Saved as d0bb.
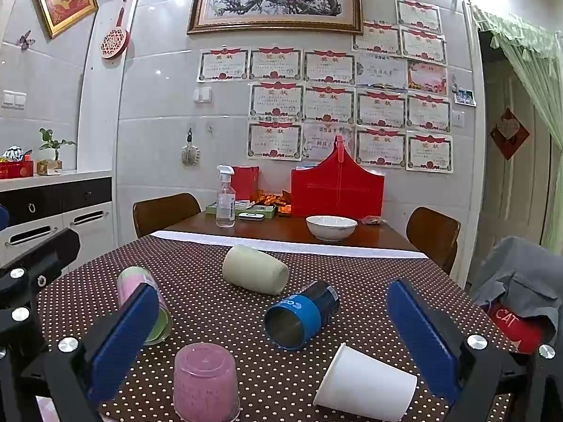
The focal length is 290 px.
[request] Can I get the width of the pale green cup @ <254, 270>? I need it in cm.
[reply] My estimate is 7.5 cm.
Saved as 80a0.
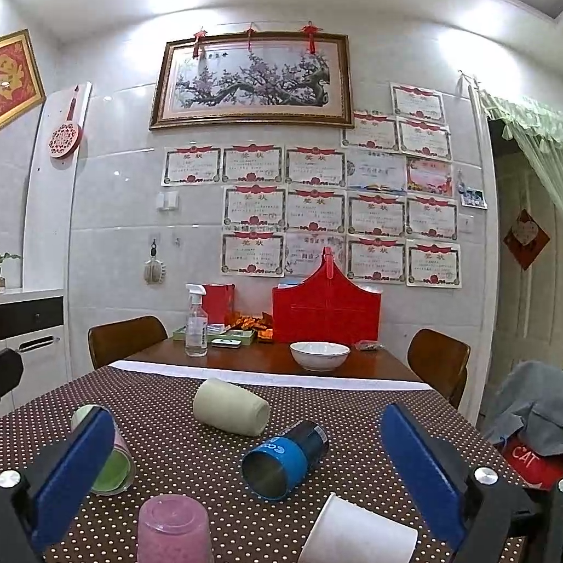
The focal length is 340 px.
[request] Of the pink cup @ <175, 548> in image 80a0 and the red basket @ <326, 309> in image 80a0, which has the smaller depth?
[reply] The pink cup is in front.
